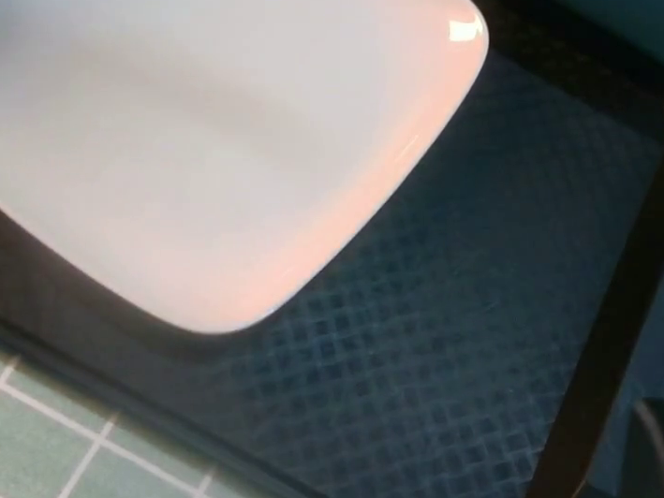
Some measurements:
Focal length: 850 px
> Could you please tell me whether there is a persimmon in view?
No, there is no persimmon in view.
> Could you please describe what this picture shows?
A glossy white dish with rounded corners sits on a dark bluish surface with a grid texture, with a green area crossed by pale lines at the lower left.
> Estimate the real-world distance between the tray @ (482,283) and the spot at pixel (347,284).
7.0 cm
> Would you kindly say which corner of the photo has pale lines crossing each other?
The bottom-left corner
